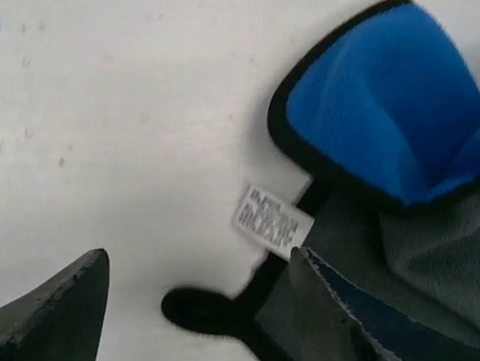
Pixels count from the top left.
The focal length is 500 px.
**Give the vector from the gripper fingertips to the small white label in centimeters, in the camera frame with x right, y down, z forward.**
[3.2, -0.1, 7.5]

